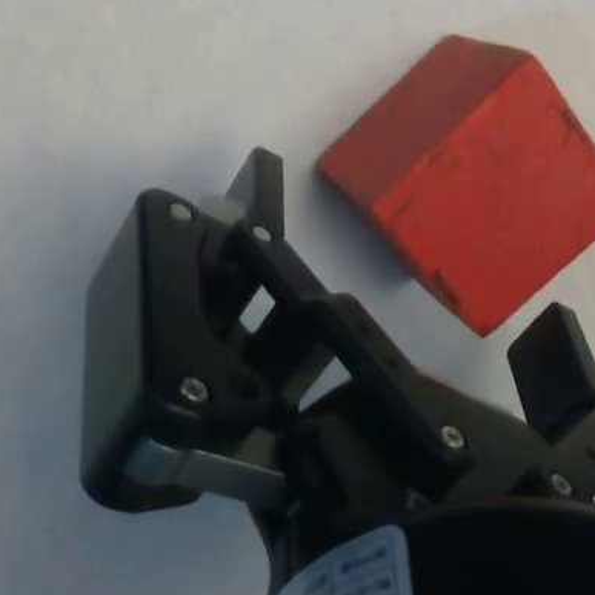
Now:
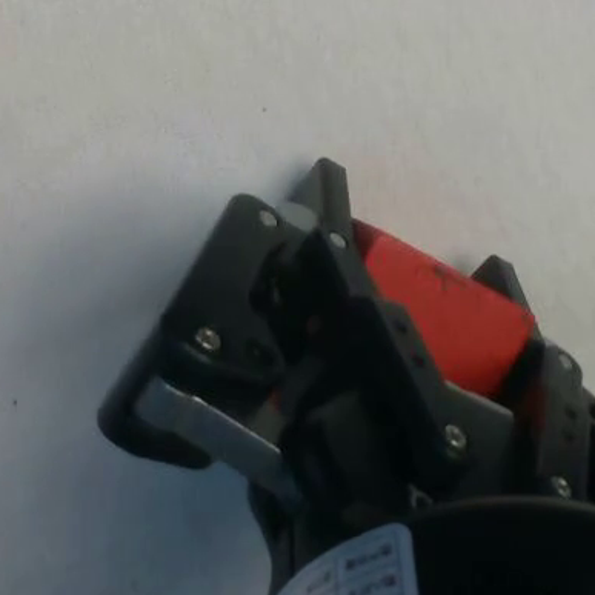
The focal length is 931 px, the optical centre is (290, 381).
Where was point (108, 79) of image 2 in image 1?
out of view
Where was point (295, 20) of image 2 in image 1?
out of view
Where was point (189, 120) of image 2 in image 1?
out of view
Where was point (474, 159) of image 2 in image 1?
out of view
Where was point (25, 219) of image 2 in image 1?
[168, 83]
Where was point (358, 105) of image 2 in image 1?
out of view
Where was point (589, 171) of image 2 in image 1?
out of view
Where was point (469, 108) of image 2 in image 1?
out of view
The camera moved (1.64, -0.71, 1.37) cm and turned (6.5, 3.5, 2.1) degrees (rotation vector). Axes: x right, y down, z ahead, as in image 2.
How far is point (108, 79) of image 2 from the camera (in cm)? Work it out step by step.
Match in image 1: out of view, so can't triangulate
Depth by eye ~ 22.3 cm
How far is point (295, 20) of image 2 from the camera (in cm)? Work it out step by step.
Match in image 1: out of view, so can't triangulate
Depth by eye ~ 23.3 cm
